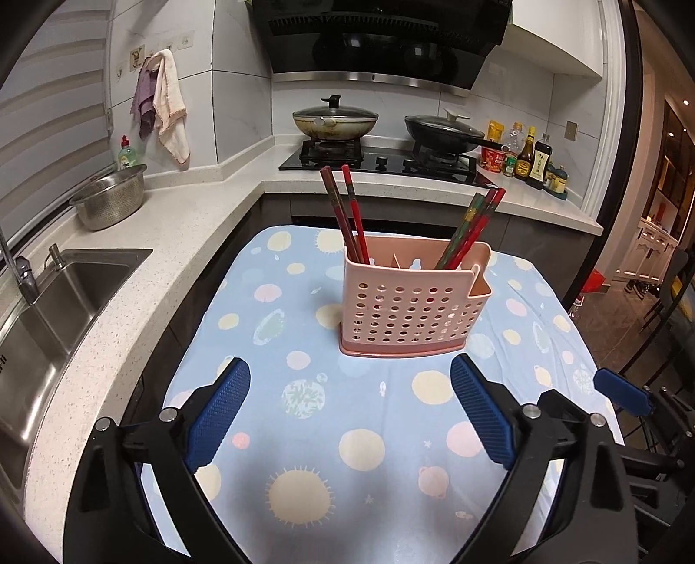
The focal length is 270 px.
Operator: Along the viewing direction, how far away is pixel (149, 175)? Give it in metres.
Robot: Its depth is about 0.667 m.
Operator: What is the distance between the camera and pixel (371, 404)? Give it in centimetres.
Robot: Looks like 28.6 cm.
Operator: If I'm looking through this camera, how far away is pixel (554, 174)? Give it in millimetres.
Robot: Roughly 877 mm from the viewpoint.
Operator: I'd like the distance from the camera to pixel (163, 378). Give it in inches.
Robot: Maybe 12.0 in.
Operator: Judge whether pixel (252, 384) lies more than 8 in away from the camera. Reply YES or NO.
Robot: YES
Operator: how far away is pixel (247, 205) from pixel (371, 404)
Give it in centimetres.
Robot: About 54.6 cm apart.
